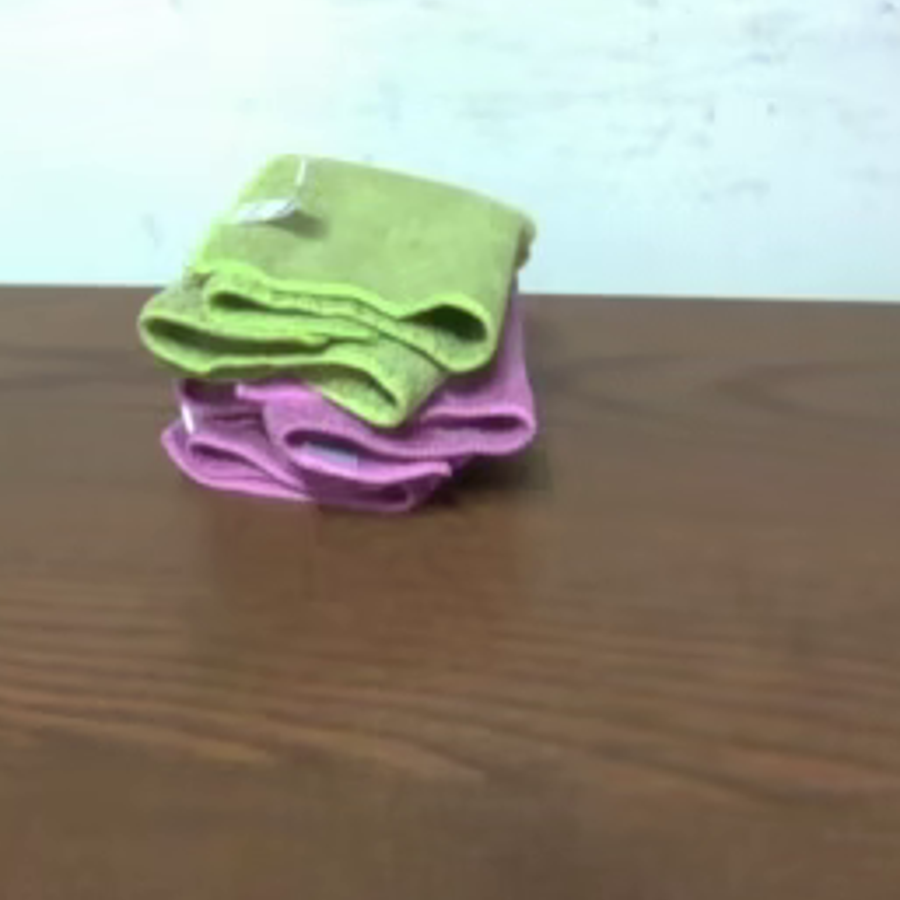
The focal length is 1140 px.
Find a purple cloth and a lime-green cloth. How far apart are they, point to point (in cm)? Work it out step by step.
Purple cloth: pixel (264, 442), depth: about 42.8 cm
Lime-green cloth: pixel (344, 295), depth: about 38.9 cm
Gap across the image: about 5.5 cm
Depth gap = 42.8 - 38.9 = 3.9 cm
Total distance = sqrt(gap across the image^2 + depth gap^2) = sqrt(5.5^2 + 3.9^2) = 6.7 cm
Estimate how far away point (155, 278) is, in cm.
65.5
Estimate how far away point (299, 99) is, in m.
0.582
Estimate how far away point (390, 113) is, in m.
0.580
